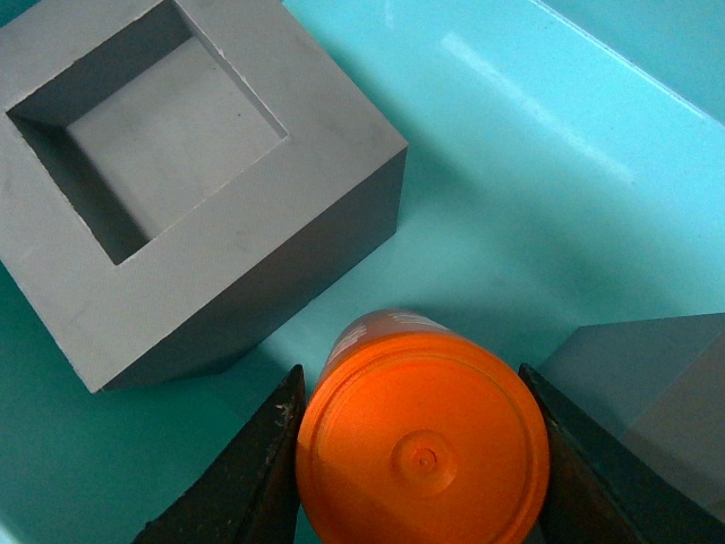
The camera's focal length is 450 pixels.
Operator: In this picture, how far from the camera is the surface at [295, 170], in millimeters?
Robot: 104 mm
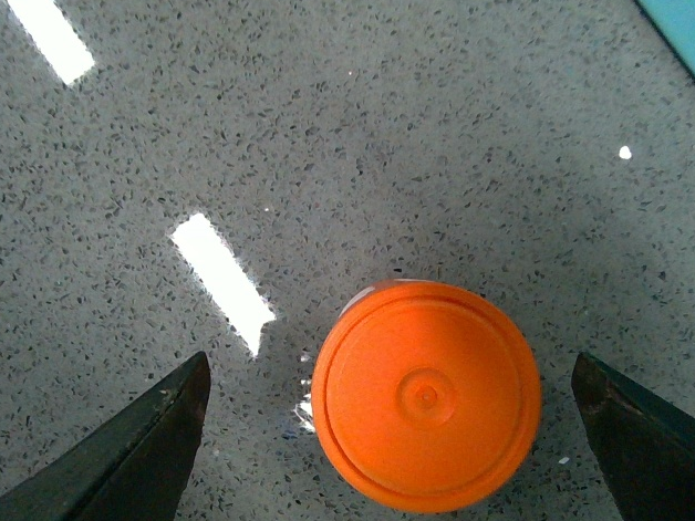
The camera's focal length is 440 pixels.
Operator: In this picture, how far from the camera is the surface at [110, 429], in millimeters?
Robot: 71 mm
